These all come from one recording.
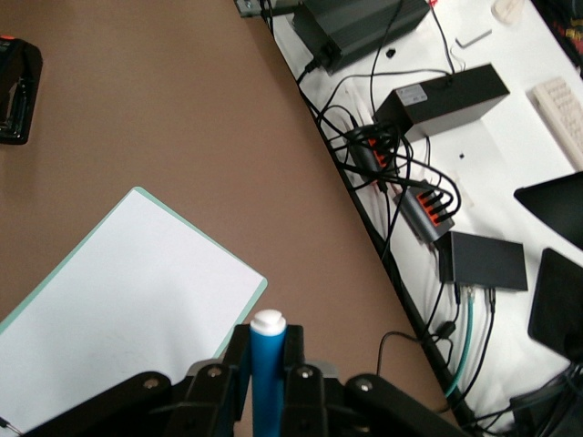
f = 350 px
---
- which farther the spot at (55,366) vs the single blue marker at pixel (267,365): spot at (55,366)
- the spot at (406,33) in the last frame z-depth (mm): 679
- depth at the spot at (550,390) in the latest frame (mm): 556
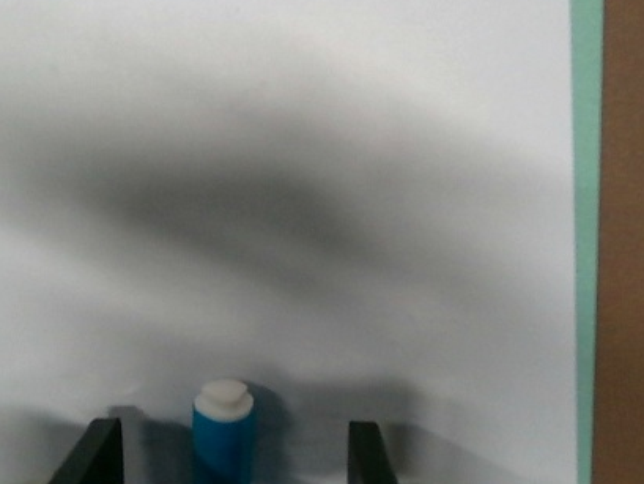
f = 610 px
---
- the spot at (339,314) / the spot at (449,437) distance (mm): 47
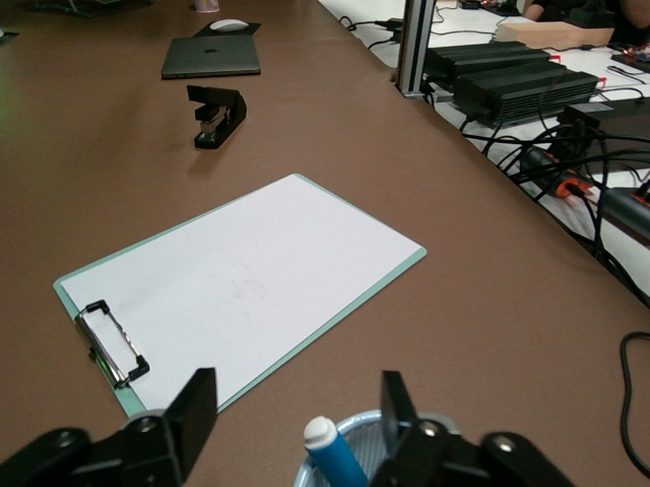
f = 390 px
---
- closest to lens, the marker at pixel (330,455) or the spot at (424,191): marker at pixel (330,455)
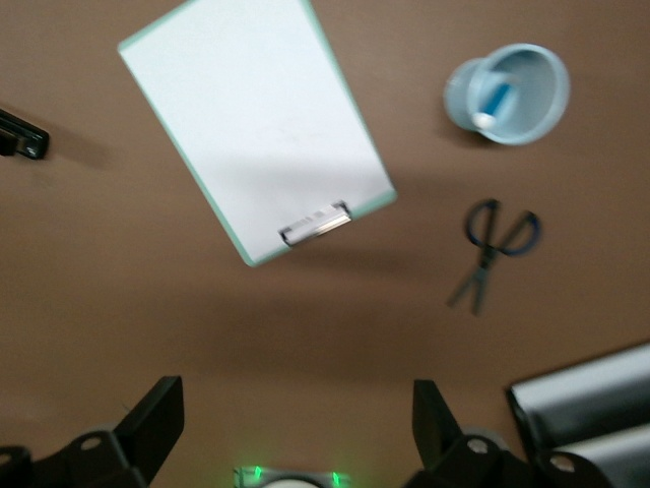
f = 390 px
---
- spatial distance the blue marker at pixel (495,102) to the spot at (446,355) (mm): 351
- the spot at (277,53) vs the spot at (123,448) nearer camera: spot at (123,448)
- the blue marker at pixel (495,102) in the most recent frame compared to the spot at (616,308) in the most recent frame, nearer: blue marker at pixel (495,102) in the most recent frame
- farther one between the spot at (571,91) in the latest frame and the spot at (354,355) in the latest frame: spot at (354,355) in the latest frame
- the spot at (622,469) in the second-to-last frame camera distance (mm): 257
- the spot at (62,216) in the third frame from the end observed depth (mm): 148
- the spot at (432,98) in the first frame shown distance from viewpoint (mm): 566
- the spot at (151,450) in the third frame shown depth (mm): 102
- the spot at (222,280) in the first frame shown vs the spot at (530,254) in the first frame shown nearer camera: spot at (222,280) in the first frame shown
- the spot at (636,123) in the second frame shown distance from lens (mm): 155
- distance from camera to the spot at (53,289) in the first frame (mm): 409
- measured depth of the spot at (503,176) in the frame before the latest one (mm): 547
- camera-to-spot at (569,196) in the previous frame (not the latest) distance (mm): 522
